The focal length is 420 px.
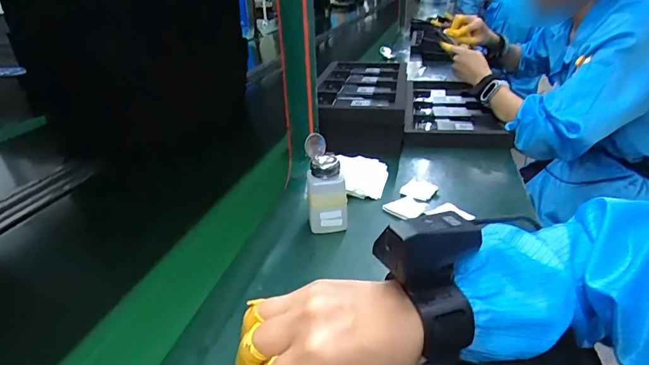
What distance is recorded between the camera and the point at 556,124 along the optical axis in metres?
0.739

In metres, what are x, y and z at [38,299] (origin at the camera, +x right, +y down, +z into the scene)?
(-0.849, 0.345, 1.247)

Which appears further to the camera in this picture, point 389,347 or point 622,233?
point 622,233

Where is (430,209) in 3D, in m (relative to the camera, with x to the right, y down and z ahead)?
(0.157, 0.040, 0.621)

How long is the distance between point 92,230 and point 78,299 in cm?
29.5

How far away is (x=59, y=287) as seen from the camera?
1.318m

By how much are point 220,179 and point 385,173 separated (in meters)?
0.545

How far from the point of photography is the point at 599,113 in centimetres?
72.1

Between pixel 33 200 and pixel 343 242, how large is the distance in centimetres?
52.2

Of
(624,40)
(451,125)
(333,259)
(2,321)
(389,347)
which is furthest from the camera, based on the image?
(2,321)

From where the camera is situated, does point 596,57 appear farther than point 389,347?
Yes

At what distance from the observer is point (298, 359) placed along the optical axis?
0.233 meters

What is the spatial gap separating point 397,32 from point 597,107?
1.567 metres

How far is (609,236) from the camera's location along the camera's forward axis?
317mm

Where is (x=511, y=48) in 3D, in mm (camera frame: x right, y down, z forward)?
(473, -337, 1062)

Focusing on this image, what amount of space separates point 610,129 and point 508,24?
81.5cm

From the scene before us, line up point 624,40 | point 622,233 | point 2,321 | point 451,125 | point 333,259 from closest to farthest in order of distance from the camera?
1. point 622,233
2. point 333,259
3. point 624,40
4. point 451,125
5. point 2,321

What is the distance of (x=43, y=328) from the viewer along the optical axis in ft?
4.056

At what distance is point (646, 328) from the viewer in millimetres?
288

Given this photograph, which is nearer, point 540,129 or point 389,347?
point 389,347

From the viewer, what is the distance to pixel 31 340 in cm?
119.7

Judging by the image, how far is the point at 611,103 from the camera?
28.30 inches

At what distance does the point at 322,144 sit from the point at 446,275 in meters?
0.317
